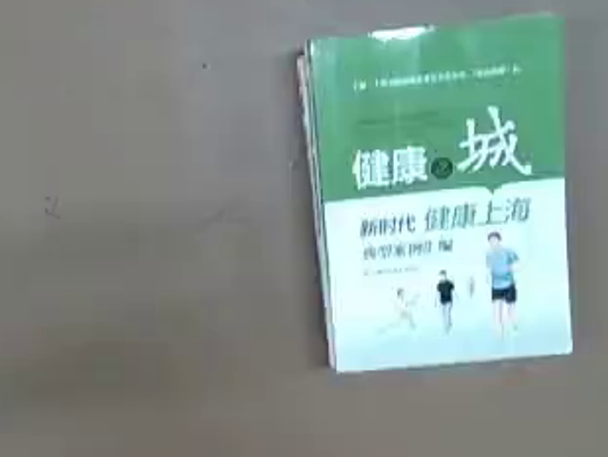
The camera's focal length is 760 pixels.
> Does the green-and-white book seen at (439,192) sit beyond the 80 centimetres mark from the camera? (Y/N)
N
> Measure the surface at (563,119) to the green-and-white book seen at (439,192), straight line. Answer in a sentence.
The real-world distance between the surface at (563,119) and the green-and-white book seen at (439,192) is approximately 9.8 centimetres.
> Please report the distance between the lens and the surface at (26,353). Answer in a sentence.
The estimated depth of the surface at (26,353) from the camera is 58.0 centimetres.
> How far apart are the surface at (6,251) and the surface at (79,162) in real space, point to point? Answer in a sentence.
The distance of the surface at (6,251) from the surface at (79,162) is about 9.0 centimetres.
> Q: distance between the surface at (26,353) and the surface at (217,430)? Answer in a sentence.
Going straight from the surface at (26,353) to the surface at (217,430) covers 16.4 centimetres.
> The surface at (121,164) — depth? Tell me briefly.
The surface at (121,164) sits 57.0 centimetres from the camera.
